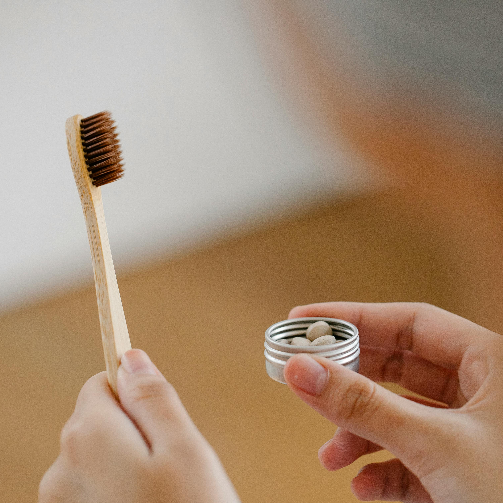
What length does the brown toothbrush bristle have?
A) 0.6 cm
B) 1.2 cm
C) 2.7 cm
C

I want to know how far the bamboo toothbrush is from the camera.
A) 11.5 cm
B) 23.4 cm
B

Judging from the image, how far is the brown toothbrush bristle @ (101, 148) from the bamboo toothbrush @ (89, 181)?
1.5 cm.

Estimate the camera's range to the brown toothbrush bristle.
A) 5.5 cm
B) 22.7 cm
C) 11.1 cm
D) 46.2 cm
B

